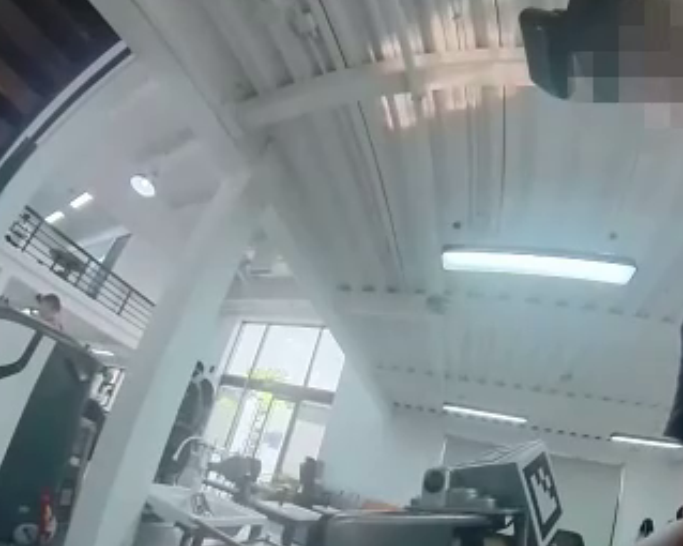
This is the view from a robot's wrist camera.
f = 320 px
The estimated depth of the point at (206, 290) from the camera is 1.56m.
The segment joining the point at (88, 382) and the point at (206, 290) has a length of 0.76m.
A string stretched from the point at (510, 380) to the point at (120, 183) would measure 7.34m.
